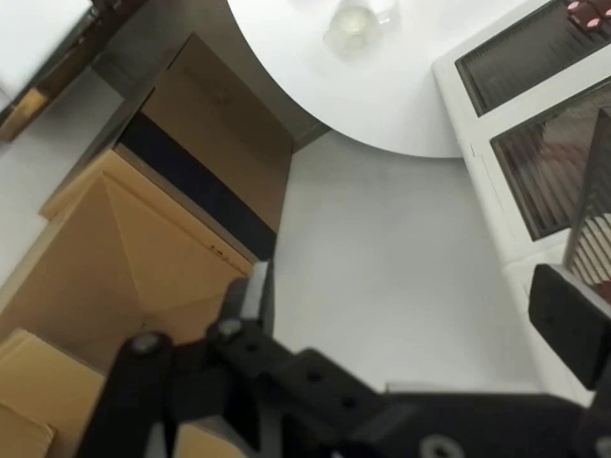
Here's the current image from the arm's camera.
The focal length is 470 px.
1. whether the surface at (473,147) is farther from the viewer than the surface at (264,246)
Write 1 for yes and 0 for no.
0
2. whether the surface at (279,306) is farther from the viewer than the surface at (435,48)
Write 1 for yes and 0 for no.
1
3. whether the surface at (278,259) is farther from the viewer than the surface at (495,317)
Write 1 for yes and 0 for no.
1
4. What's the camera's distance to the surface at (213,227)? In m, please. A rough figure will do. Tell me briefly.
The surface at (213,227) sits about 1.2 m away.
